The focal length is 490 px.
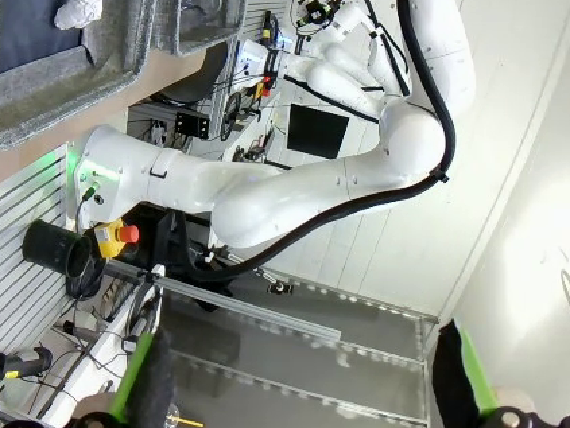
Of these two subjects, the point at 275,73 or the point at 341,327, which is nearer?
the point at 275,73

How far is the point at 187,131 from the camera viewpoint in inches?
79.49

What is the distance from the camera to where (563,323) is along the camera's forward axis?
225.4cm

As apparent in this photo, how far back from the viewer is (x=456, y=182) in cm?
362.8

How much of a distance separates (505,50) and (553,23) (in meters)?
0.422

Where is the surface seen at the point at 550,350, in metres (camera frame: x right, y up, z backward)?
(1.426, -0.732, -2.290)

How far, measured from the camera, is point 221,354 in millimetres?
3266

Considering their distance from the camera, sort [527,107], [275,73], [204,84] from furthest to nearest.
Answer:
[527,107] > [275,73] > [204,84]

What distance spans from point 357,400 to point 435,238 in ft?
4.895

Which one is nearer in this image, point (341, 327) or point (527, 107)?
point (527, 107)

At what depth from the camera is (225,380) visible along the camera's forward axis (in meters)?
3.055

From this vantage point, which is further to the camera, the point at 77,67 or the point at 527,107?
the point at 527,107

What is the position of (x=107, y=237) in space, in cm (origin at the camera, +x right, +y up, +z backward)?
(-38.1, -5.1, -100.2)

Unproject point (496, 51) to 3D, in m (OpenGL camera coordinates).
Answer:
(1.499, 1.145, -3.111)

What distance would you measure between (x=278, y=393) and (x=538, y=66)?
291.2cm

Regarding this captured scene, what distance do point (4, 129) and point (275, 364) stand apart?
3158 millimetres

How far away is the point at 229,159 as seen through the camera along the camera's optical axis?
6.826 feet

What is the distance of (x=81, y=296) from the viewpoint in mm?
1053

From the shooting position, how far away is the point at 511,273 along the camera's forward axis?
3.157 metres

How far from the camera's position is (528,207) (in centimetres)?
313.6

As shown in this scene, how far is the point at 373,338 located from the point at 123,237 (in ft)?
10.367

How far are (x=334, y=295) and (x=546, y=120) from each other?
2312 millimetres

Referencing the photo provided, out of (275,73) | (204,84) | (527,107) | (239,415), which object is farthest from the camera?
(527,107)
